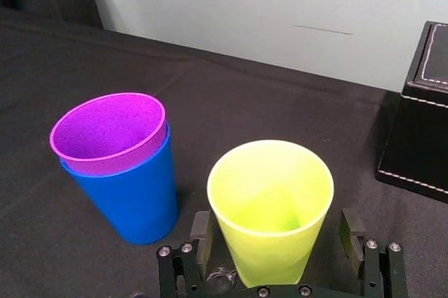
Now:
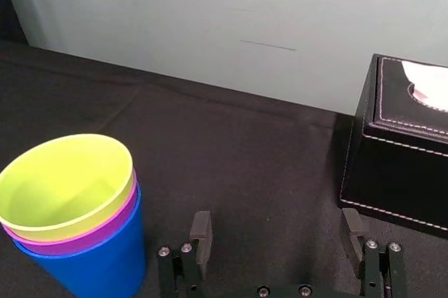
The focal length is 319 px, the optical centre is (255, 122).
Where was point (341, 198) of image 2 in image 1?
[379, 169]
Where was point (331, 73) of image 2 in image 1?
[389, 58]
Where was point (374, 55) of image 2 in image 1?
[427, 23]
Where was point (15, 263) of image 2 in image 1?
[72, 199]
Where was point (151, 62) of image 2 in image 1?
[209, 49]
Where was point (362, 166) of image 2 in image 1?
[401, 132]
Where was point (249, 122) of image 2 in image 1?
[292, 95]
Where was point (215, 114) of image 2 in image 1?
[260, 88]
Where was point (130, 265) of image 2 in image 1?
[159, 203]
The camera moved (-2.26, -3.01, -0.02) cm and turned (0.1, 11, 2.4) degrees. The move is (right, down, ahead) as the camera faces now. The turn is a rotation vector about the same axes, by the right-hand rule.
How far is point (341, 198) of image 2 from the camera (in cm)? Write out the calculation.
In image 1: (379, 169)
Lens distortion: small
Corrected for the turn = (379, 169) rotated by (-0.1, -11, -2.4) degrees = (314, 163)
Shift in y = 163 - 198 = -35 px
Pixels from centre = 163 - 122 = 41 px
Depth = (focal length × move down - pixels from centre × move ahead) / shift = (319 × (-3.01) - 41 × (-0.02)) / (-35) = (-960.19 - (-0.82)) / (-35) = -959.37 / (-35) = 27.4 cm
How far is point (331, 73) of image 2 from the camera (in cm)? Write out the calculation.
In image 1: (389, 58)
Lens distortion: small
Corrected for the turn = (389, 58) rotated by (-0.1, -11, -2.4) degrees = (319, 58)
Shift in y = 58 - 73 = -15 px
Pixels from centre = 58 - 122 = -64 px
Depth = (focal length × move down - pixels from centre × move ahead) / shift = (319 × (-3.01) - (-64) × (-0.02)) / (-15) = (-960.19 - 1.28) / (-15) = -961.47 / (-15) = 64.1 cm
